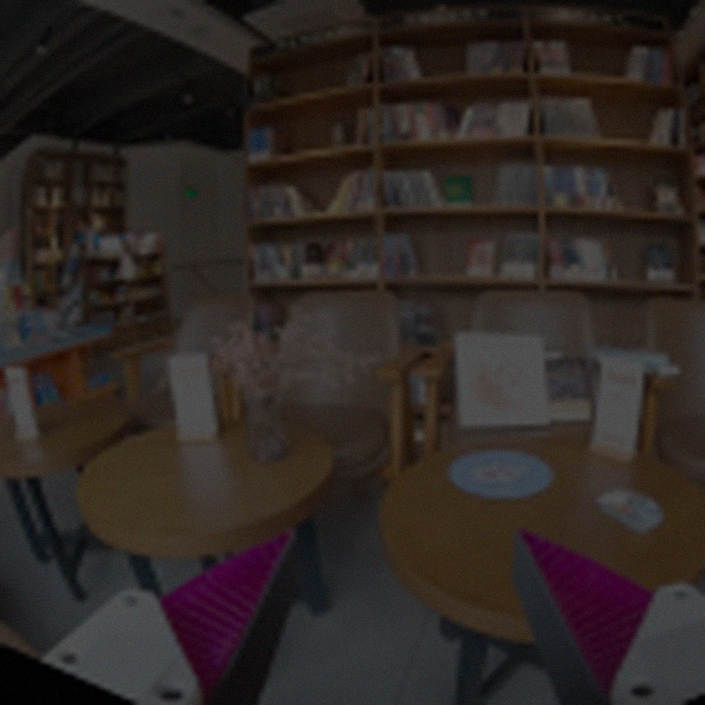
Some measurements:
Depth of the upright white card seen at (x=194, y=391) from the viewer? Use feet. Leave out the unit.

3.5

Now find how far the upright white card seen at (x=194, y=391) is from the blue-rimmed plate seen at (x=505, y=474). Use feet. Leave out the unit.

2.4

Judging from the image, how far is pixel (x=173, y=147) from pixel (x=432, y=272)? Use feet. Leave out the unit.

16.8

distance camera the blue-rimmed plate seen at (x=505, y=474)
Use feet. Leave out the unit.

2.7

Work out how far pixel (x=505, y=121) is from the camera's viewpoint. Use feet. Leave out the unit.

6.7

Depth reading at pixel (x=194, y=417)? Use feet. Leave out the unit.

3.5

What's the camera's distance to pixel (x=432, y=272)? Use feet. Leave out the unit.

8.7

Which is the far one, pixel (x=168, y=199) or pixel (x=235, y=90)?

pixel (x=168, y=199)

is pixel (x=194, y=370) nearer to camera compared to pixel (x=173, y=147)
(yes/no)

yes

